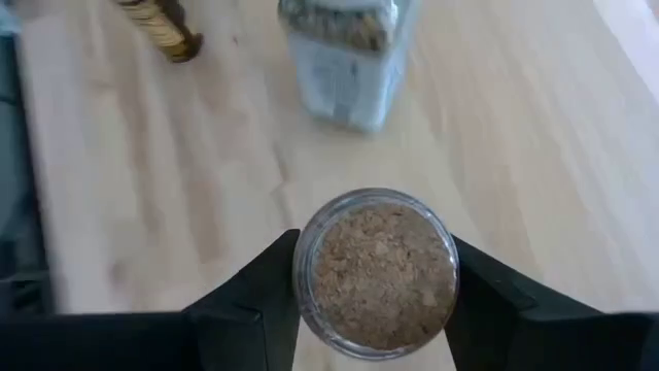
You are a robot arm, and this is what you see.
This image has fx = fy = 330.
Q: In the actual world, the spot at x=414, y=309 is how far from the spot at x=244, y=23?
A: approximately 38.1 cm
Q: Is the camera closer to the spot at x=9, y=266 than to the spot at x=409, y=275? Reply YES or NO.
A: NO
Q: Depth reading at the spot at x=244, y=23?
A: approximately 37.0 cm
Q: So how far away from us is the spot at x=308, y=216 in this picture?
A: approximately 32.1 cm
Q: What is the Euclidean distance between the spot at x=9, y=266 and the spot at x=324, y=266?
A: approximately 38.9 cm
